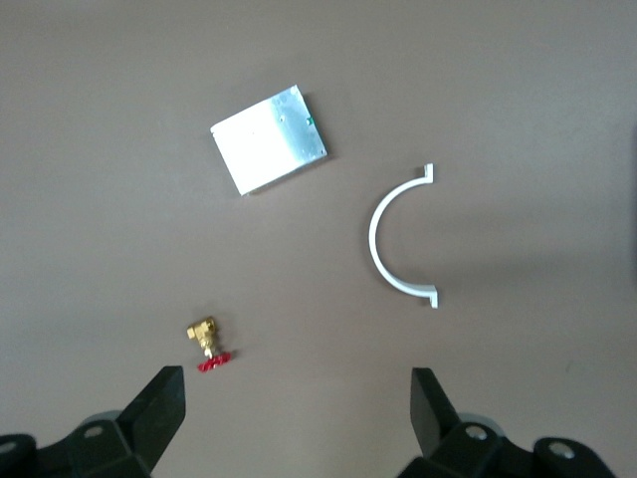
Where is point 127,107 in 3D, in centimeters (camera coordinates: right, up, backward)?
(-28.2, 19.8, -55.7)

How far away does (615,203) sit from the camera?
533 millimetres

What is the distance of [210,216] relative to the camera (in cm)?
57.2

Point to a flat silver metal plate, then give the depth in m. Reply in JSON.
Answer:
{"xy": [270, 150], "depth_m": 0.516}

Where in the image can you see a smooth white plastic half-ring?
[373, 235]

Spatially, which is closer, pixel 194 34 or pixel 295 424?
pixel 194 34

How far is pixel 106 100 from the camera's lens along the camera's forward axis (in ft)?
1.83

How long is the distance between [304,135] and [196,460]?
54.4 centimetres

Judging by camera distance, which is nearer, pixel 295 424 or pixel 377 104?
pixel 377 104

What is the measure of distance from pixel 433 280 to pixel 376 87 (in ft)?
0.94

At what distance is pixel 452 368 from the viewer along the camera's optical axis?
579mm

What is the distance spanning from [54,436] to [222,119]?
1.938 ft

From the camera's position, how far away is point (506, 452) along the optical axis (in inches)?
3.98

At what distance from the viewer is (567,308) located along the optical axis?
556 millimetres

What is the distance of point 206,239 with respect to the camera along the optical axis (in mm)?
577

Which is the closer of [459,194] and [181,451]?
[459,194]

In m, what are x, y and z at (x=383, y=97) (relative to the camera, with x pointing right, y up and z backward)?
(0.086, 0.203, -0.534)

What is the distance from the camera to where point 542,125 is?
52.5cm

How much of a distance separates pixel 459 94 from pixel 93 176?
0.54m
